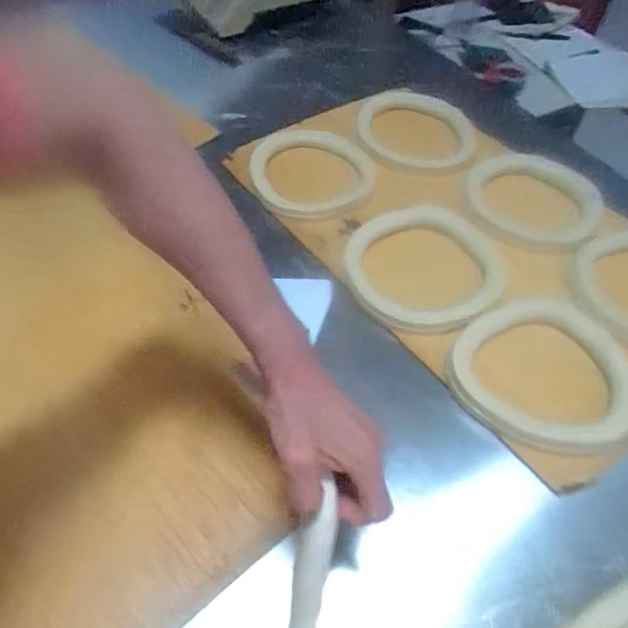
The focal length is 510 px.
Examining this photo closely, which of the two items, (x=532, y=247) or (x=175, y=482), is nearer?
(x=175, y=482)

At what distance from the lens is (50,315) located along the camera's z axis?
62.7 cm

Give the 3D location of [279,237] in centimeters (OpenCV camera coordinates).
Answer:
(-5.5, -12.0, 78.6)

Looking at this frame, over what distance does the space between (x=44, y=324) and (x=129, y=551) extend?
11.97 inches

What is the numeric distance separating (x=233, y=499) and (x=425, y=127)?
0.969 m

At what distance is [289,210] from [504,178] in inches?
15.38

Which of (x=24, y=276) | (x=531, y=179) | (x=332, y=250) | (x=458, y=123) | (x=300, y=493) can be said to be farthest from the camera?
(x=458, y=123)

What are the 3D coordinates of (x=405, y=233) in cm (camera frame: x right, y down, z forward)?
(14.1, -12.7, 79.3)

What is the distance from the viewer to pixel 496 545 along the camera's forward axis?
3.595 ft

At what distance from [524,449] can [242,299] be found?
37.8cm

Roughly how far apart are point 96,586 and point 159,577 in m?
0.056

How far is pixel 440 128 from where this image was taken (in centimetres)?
118.1

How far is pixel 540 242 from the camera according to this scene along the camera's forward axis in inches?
31.04

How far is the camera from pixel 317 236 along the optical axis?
80.0 centimetres

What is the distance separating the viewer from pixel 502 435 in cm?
57.2

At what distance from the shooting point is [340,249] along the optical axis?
0.777 meters

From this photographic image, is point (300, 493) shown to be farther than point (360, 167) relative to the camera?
No

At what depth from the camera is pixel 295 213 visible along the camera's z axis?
0.819m

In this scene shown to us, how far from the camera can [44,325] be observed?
24.70 inches

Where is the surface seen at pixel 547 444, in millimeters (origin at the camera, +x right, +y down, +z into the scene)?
(248, 138, 559)

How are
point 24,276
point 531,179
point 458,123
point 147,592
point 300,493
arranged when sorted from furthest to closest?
1. point 458,123
2. point 531,179
3. point 24,276
4. point 147,592
5. point 300,493

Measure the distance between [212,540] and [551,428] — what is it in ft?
1.216

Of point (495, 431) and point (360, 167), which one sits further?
point (360, 167)
